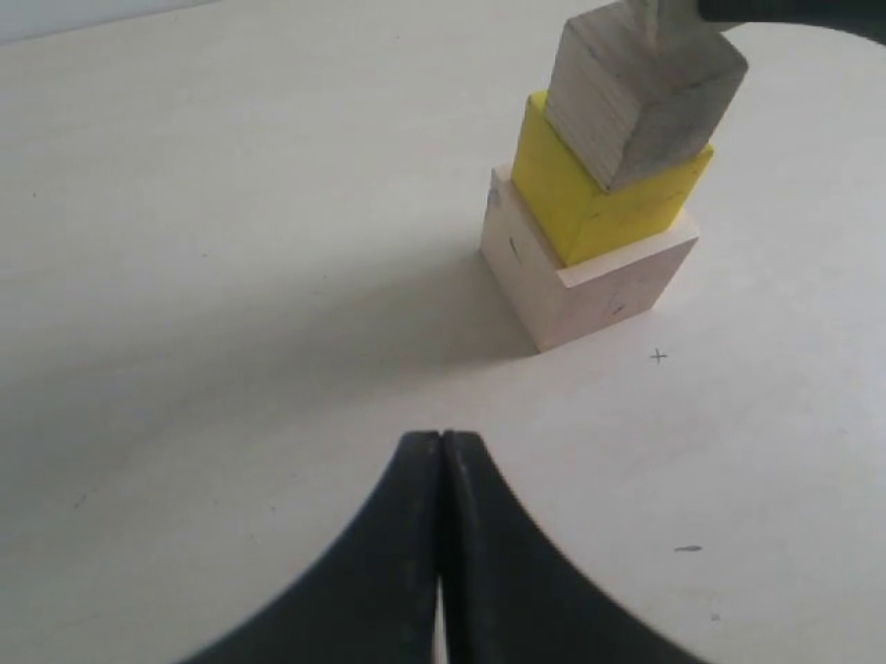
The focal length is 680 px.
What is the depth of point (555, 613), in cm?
6.7
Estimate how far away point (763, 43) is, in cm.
53.1
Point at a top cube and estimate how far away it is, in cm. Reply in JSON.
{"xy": [634, 107], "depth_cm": 24.1}
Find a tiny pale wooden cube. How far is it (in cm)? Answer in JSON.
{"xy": [561, 303], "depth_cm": 34.1}
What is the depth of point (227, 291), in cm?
40.9
